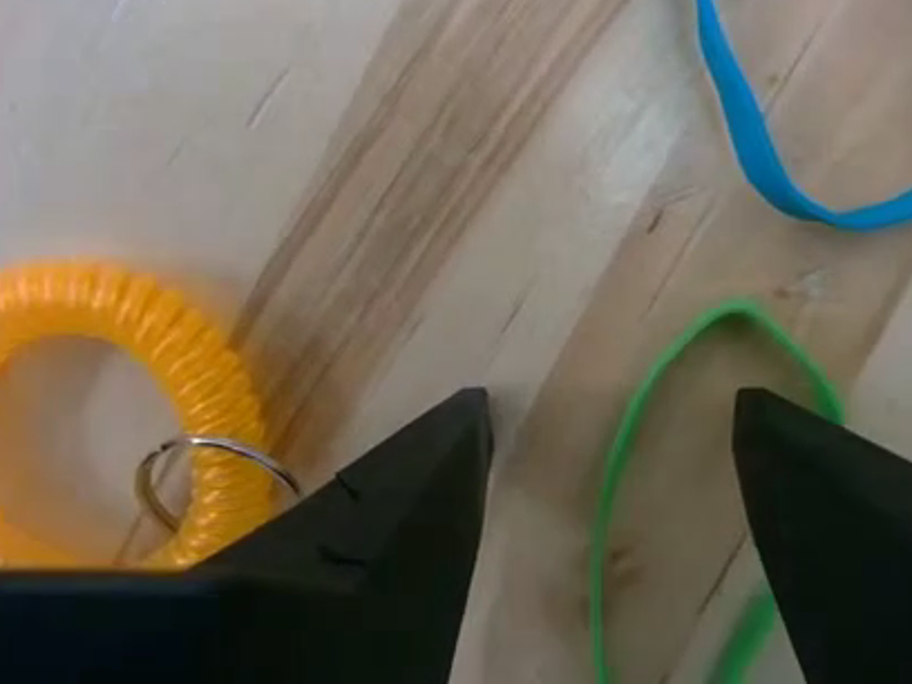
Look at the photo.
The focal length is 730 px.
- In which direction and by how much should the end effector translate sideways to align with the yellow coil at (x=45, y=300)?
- I'd say 3.0 inches to the left.
